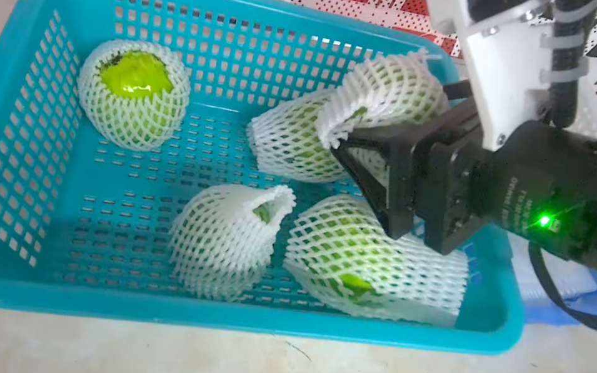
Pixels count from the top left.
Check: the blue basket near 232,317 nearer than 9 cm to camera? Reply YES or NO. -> NO.
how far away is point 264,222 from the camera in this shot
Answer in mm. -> 289 mm.
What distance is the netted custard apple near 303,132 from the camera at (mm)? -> 356 mm.
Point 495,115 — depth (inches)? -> 8.7 in.
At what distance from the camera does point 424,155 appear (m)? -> 0.232 m.
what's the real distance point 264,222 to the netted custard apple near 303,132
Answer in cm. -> 9.7 cm.
